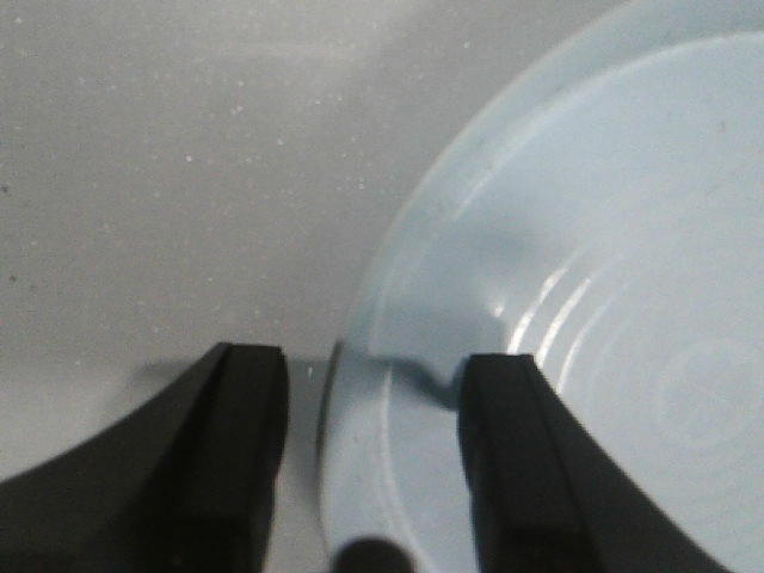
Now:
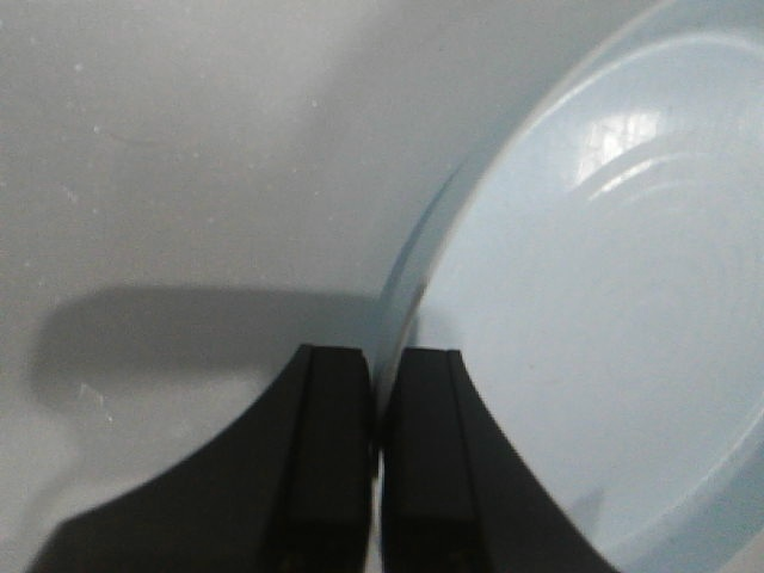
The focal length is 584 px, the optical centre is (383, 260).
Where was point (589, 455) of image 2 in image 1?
out of view
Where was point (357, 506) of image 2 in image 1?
on the gripper
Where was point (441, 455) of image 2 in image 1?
on the gripper
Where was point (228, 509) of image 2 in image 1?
on the gripper
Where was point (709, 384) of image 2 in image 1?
out of view
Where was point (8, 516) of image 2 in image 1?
out of view
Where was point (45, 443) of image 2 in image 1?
out of view
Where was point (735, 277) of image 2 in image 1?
out of view
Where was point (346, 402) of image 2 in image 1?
on the gripper
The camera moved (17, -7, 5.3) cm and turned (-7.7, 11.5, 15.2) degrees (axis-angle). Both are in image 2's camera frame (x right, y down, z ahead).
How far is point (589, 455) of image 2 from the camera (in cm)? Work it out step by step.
In image 1: out of view, so can't triangulate
Depth ≈ 16.9 cm
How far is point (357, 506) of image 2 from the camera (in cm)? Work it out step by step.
In image 1: it moves with the camera, so can't triangulate
Depth ≈ 7.2 cm
